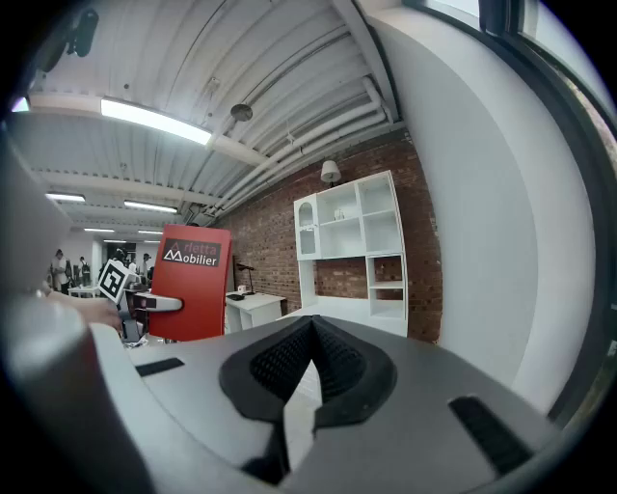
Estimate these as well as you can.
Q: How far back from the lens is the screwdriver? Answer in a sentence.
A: I can't see the screwdriver here.
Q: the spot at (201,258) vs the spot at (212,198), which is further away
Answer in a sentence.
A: The more distant is the spot at (212,198).
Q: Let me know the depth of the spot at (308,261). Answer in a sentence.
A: I'd say 1.63 m.
